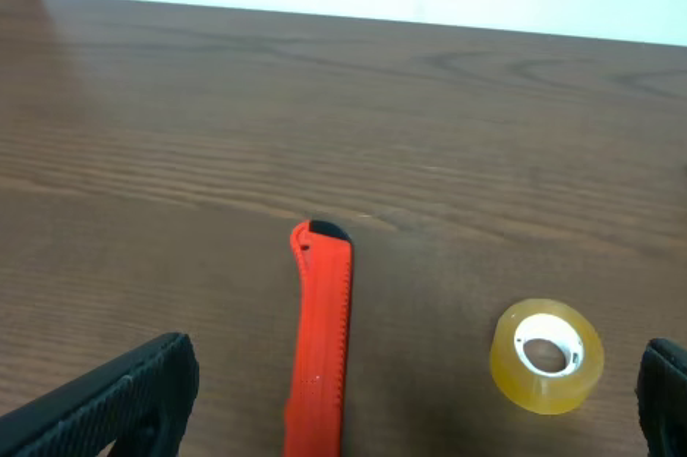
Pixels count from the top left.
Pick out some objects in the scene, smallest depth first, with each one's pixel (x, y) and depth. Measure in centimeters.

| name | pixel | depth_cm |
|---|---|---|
| clear tape roll | [561, 390] | 22.2 |
| red box cutter | [322, 251] | 27.8 |

